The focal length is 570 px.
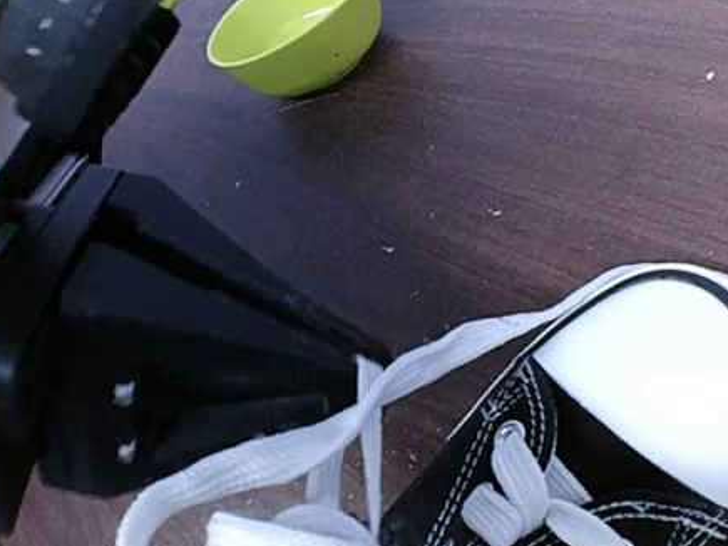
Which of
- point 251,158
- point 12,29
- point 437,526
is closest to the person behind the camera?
point 12,29

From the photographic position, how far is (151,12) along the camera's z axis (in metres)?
0.073

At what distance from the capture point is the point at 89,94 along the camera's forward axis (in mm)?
77

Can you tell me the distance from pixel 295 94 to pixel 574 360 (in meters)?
0.238

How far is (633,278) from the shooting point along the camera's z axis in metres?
0.142

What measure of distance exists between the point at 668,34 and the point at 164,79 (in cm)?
40.9

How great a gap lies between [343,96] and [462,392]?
194 mm

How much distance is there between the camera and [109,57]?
7.4cm

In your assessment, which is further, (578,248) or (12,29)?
(578,248)

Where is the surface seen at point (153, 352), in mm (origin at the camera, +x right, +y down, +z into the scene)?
(-40, 16, 103)

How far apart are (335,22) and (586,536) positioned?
0.848 feet

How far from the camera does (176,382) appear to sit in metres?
0.116

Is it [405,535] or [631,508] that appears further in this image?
[631,508]

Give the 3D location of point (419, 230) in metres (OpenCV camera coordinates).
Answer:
(0.023, -0.018, 0.236)

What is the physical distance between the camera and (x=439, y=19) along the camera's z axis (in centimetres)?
31.3

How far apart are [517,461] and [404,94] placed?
214 millimetres

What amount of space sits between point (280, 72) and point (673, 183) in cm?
20.5

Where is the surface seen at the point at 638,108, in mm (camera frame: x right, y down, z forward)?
(115, -67, 212)

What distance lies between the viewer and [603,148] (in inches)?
8.31

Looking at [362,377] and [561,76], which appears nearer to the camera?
[362,377]

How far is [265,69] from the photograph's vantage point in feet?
0.941

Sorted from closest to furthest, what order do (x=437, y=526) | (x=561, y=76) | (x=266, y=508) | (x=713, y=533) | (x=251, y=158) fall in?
1. (x=713, y=533)
2. (x=437, y=526)
3. (x=266, y=508)
4. (x=561, y=76)
5. (x=251, y=158)

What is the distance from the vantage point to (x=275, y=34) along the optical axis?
35.2cm
